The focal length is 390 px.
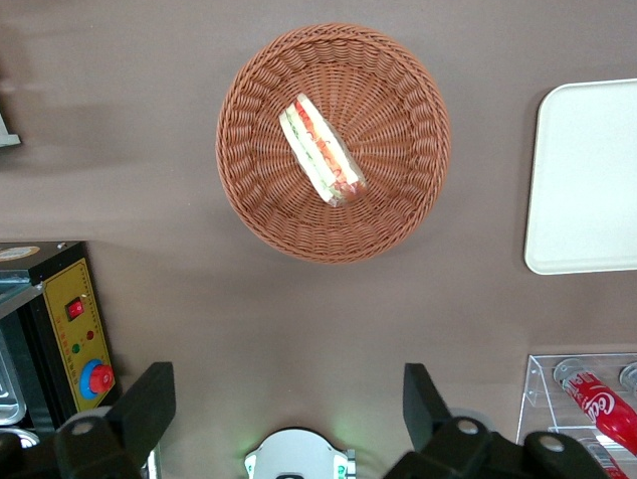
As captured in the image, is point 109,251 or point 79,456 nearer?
point 79,456

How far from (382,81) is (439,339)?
0.405 metres

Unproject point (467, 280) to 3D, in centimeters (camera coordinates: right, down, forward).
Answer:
(22.9, 6.3, 59.5)

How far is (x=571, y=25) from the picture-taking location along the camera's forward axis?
48.4cm

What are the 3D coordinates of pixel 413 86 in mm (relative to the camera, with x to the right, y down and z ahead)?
(115, -186, 472)

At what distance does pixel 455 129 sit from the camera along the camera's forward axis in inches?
20.77

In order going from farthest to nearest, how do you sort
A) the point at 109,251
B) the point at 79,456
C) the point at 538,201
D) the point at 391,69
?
1. the point at 109,251
2. the point at 538,201
3. the point at 391,69
4. the point at 79,456

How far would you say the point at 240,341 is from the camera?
645 millimetres

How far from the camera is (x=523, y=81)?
1.659ft

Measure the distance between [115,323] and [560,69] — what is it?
754 millimetres

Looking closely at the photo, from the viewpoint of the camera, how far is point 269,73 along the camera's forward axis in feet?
1.580

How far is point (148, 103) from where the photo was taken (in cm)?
53.2

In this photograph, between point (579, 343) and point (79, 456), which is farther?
point (579, 343)

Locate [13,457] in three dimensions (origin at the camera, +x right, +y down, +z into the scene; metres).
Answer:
(-0.076, 0.054, 0.097)

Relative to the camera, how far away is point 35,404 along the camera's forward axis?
1.720 feet

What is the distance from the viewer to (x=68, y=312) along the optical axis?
0.552m

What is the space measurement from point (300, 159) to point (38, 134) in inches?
15.33

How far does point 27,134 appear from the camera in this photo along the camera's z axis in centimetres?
55.1

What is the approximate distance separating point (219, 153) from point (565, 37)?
459mm

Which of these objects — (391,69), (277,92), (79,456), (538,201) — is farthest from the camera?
(538,201)

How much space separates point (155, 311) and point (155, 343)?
0.062 metres

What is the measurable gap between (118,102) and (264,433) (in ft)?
1.944

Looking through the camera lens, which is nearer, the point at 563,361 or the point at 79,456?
the point at 79,456
